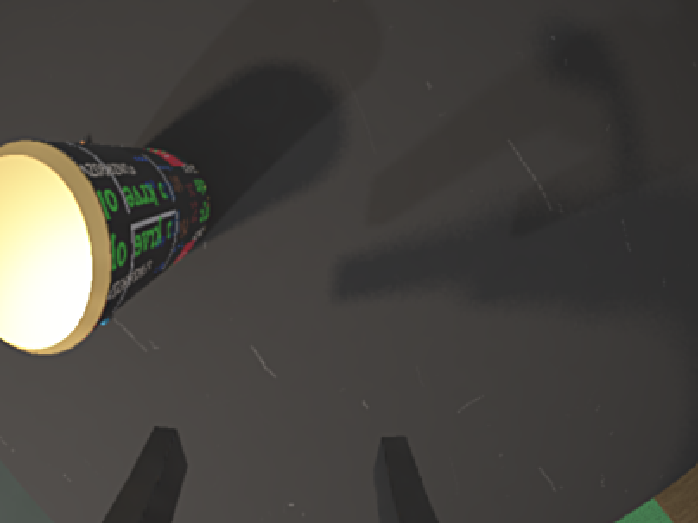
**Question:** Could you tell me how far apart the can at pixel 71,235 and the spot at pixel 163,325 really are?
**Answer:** Approximately 14.6 cm

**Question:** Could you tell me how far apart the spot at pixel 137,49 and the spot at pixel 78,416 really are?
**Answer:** Approximately 26.0 cm

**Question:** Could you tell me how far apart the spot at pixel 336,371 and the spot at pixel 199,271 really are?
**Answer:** Approximately 10.5 cm

